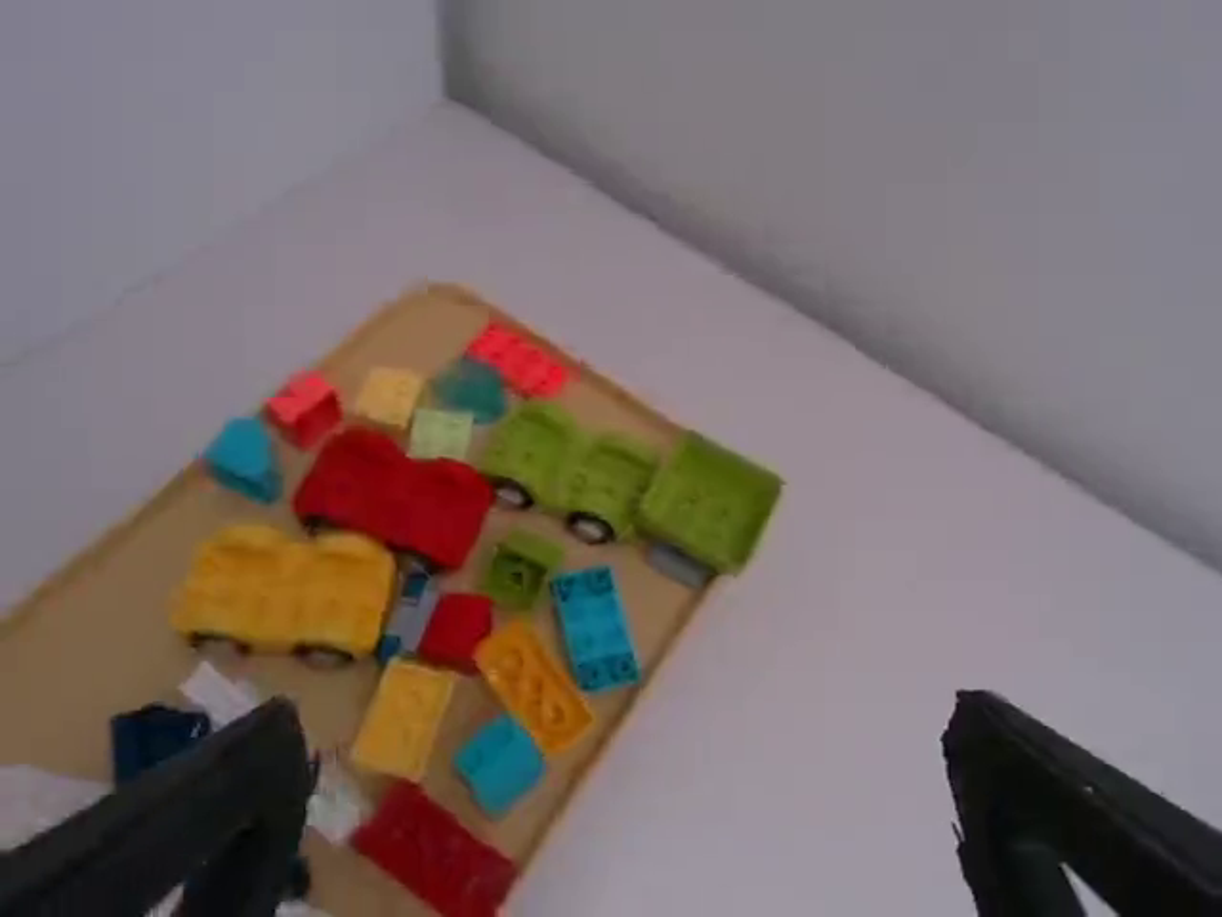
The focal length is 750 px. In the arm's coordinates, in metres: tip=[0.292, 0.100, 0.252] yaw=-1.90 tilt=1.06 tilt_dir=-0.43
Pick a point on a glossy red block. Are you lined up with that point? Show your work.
Glossy red block: pixel (413, 839)
Going straight down, the gripper lands at: (521, 902)
Error right in the image ≈ -0.049 m
Error up in the image ≈ 0.021 m
Image right, in the arm's axes = (cos(yaw), sin(yaw)) = (cos(-1.90), sin(-1.90)) = (-0.323, -0.946)
Image up, in the arm's axes = (-sin(yaw), cos(yaw)) = (0.946, -0.323)
Move = error right × image right + error up × image up = -0.049 × (-0.323, -0.946) + 0.021 × (0.946, -0.323) = (0.036, 0.040) m
New position = tip + move = (0.292, 0.100) + (0.036, 0.040) = (0.328, 0.140) m
Distance to move = √(0.036² + 0.040²) = 0.054 m
Lined up (within 0.02 m)? 0.054 ≥ 0.02, so no
